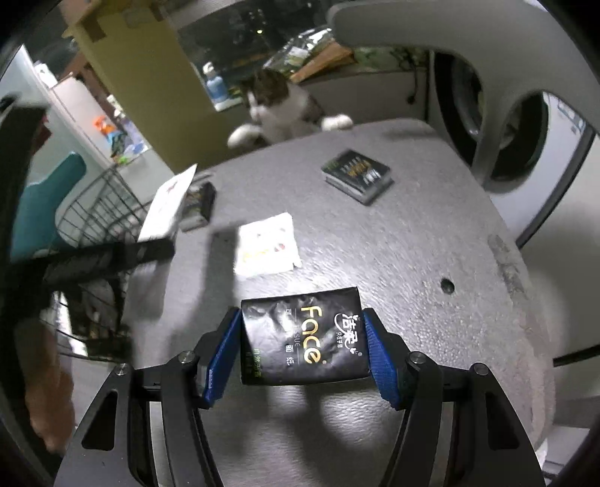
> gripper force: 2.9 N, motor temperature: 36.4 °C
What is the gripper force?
The gripper force is 2.9 N.
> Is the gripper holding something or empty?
The gripper is holding a black pack between its jaws.
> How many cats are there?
There is one cat.
> Depth-wise, which is further back, the spot at <420, 304> or the black tissue pack at pixel <302, 341>?
spot at <420, 304>
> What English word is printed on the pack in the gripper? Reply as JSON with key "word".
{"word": "Face"}
